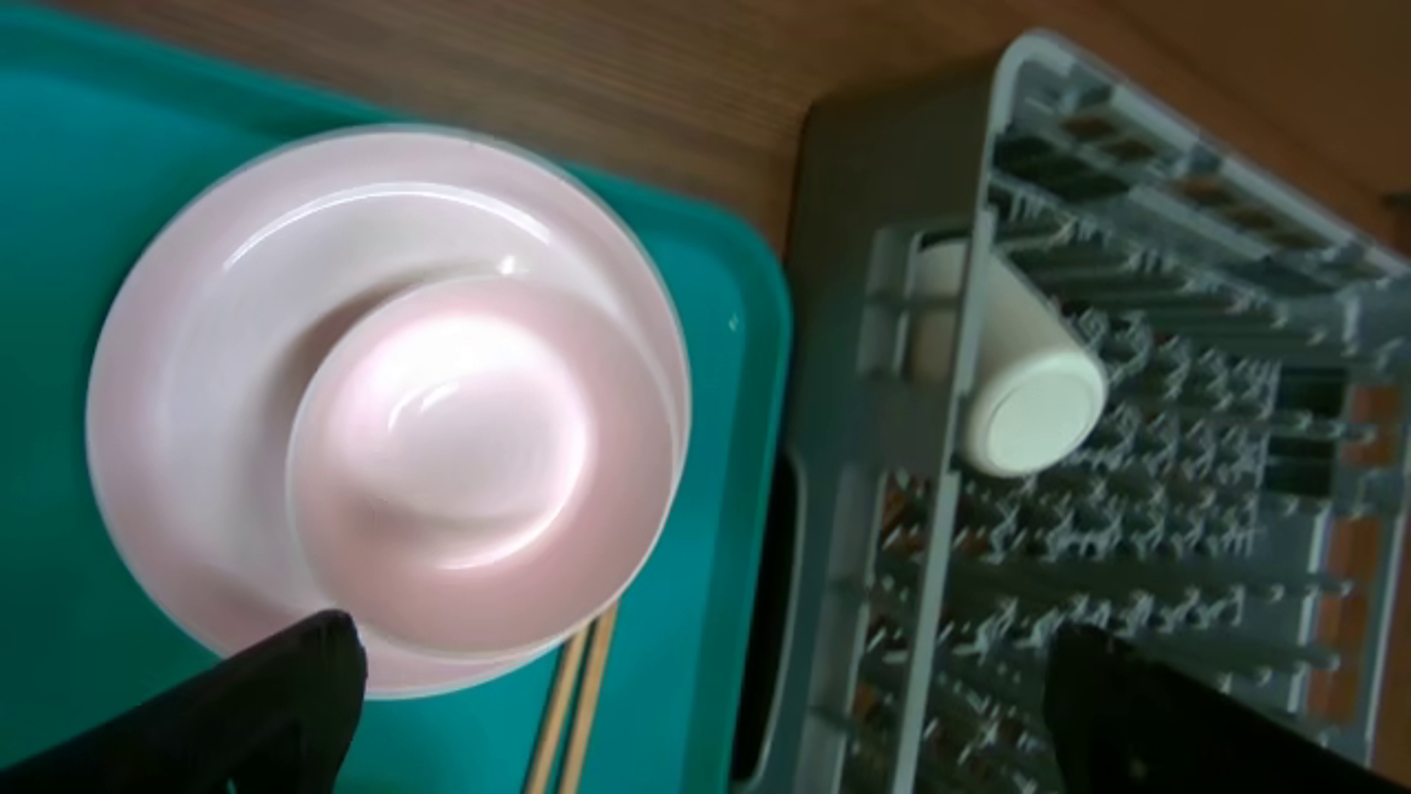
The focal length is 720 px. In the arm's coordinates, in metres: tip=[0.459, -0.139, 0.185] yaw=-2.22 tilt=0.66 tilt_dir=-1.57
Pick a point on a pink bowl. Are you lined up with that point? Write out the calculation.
Pink bowl: at (488, 451)
Spot straight below the gripper: (433, 458)
Gap right in the image ≈ 0.019 m
Gap up in the image ≈ 0.001 m
Image right, in the arm's axes = (cos(yaw), sin(yaw)) = (cos(-2.22), sin(-2.22)) = (-0.605, -0.797)
Image up, in the arm's axes = (-sin(yaw), cos(yaw)) = (0.797, -0.605)
Move = gap right × image right + gap up × image up = 0.019 × (-0.605, -0.797) + 0.001 × (0.797, -0.605) = (-0.011, -0.016) m
Target = tip + move = (0.459, -0.139) + (-0.011, -0.016) = (0.448, -0.155) m
Distance to move = √((-0.011)² + (-0.016)²) = 0.019 m
Lined up (within 0.02 m)? 0.019 < 0.02, so yes
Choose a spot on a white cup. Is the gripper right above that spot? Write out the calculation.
White cup: at (1041, 378)
Spot straight below the gripper: (433, 458)
Gap right in the image ≈ 0.188 m
Gap up in the image ≈ 0.028 m
Image right, in the arm's axes = (cos(yaw), sin(yaw)) = (cos(-2.22), sin(-2.22)) = (-0.605, -0.797)
Image up, in the arm's axes = (-sin(yaw), cos(yaw)) = (0.797, -0.605)
Move = gap right × image right + gap up × image up = 0.188 × (-0.605, -0.797) + 0.028 × (0.797, -0.605) = (-0.091, -0.167) m
Target = tip + move = (0.459, -0.139) + (-0.091, -0.167) = (0.368, -0.306) m
Distance to move = √((-0.091)² + (-0.167)²) = 0.190 m
Lined up (within 0.02 m)? 0.190 ≥ 0.02, so no
